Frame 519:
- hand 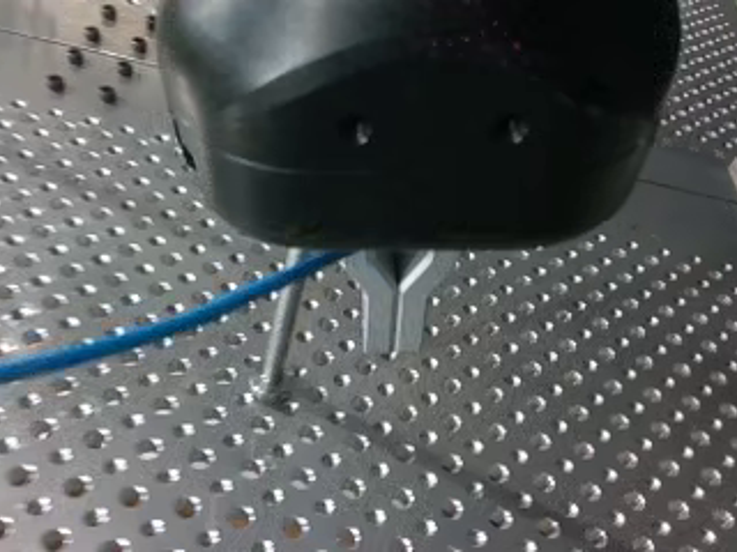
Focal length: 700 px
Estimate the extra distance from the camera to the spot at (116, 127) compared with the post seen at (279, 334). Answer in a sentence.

Seen from the camera, the spot at (116, 127) lies further off than the post seen at (279, 334) by about 0.121 m.

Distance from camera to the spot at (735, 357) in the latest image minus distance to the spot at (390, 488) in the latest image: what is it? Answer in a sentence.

The spot at (735, 357) in the latest image is farther from the camera than the spot at (390, 488) in the latest image by 0.100 m.

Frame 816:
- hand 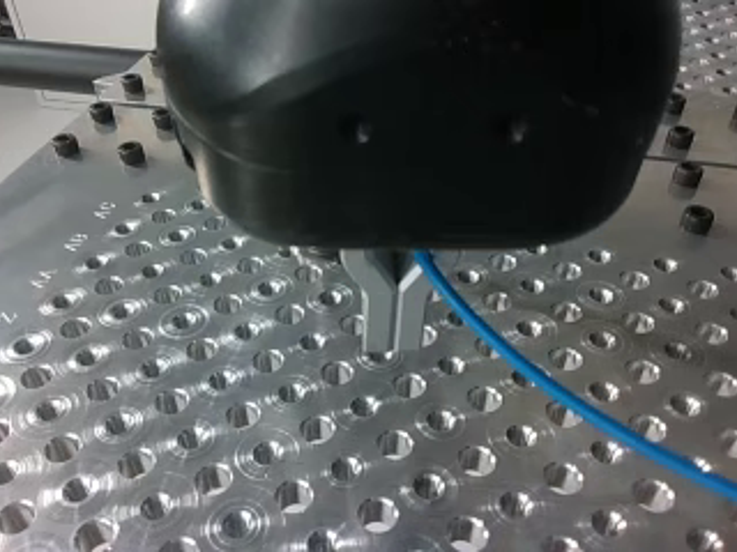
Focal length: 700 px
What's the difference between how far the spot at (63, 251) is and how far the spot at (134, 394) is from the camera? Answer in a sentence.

The spot at (63, 251) is more remote from the camera than the spot at (134, 394) by 0.050 m.

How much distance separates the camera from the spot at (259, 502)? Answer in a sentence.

The range from the camera to the spot at (259, 502) is 0.160 m.

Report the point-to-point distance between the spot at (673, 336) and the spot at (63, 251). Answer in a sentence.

The spot at (673, 336) and the spot at (63, 251) are 0.195 m apart.

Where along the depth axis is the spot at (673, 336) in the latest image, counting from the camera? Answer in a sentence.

The picture puts the spot at (673, 336) in the latest image at a depth of 0.204 m.

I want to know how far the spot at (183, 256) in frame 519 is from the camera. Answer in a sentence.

The spot at (183, 256) in frame 519 has a depth from the camera of 0.338 m.

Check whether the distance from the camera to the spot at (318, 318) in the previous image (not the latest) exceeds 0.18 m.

Yes

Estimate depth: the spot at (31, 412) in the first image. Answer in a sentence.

Relative to the camera, the spot at (31, 412) in the first image sits at a depth of 0.263 m.

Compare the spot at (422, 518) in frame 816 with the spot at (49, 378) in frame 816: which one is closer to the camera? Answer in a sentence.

Of the spot at (422, 518) in frame 816 and the spot at (49, 378) in frame 816, the camera is closer to the spot at (422, 518) in frame 816.

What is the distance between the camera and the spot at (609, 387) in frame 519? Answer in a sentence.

Looking through the camera, the spot at (609, 387) in frame 519 is about 0.343 m away.

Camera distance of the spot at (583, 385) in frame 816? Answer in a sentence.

From the look of it, the spot at (583, 385) in frame 816 is 0.190 m from the camera.

